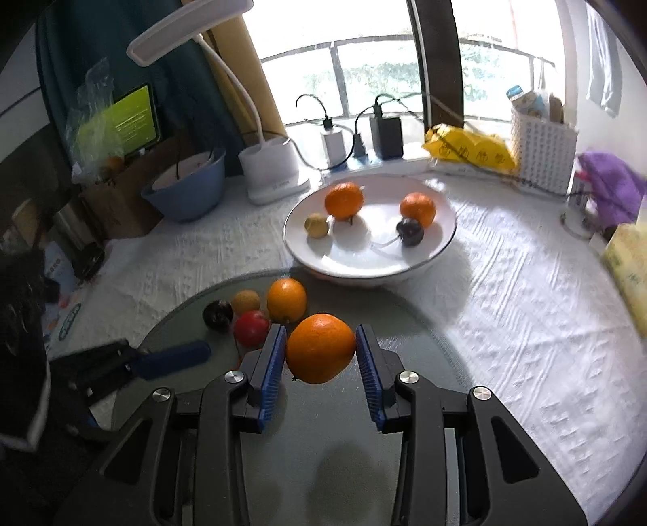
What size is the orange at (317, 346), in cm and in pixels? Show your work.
Real size ≈ 3.0 cm
Edges: (295, 328), (343, 369)
Size in pixels = √((343 - 295)² + (369 - 328)²) = 63 px
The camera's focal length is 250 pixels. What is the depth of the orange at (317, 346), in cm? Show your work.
Distance from the camera = focal length · real size / size in pixels = 250 · 3.0 / 63 = 11.9 cm
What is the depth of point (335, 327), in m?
0.116
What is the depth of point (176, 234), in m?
0.361
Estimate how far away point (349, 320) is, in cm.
19.2
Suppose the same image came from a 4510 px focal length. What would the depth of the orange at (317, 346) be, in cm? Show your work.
Distance from the camera = focal length · real size / size in pixels = 4510 · 3.0 / 63 = 214.8 cm
